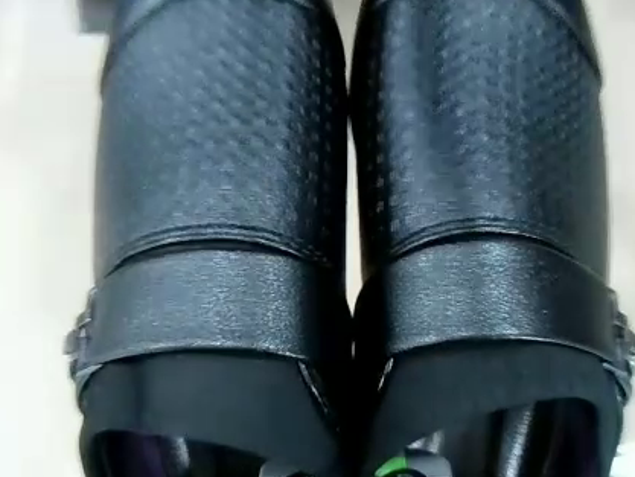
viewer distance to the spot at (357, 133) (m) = 0.15
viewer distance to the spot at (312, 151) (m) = 0.13
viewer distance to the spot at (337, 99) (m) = 0.14
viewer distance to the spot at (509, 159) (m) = 0.12
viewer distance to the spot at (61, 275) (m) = 0.41
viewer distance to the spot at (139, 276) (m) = 0.12
